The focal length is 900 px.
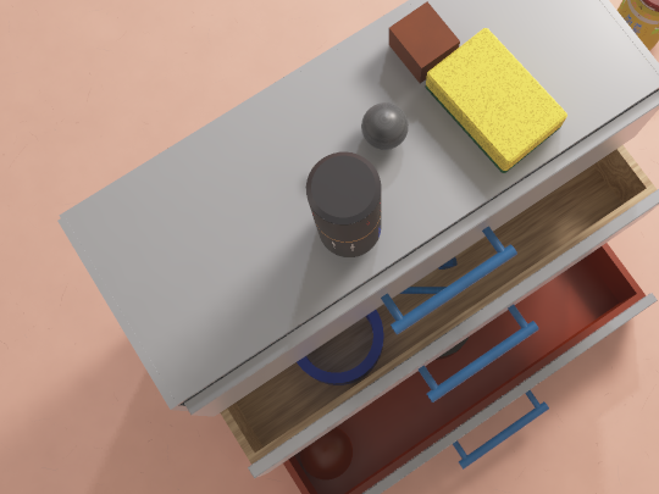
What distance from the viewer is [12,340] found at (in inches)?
48.83

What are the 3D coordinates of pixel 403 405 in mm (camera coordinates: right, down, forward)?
(97, 207, 1184)

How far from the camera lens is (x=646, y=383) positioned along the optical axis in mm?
1181

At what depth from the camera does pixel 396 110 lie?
0.74 meters

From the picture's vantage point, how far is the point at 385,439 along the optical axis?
1.18 meters

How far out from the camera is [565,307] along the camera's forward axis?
1.20 meters

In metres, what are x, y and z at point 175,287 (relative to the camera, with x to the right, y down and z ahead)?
(-0.128, 0.033, 0.758)

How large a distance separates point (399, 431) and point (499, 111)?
0.56 metres

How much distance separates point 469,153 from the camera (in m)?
0.77

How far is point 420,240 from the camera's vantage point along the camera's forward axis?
2.472ft

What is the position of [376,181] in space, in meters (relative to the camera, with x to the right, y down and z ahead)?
(0.033, -0.046, 0.628)

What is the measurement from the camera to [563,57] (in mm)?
778

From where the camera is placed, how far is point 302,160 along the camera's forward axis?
773 millimetres
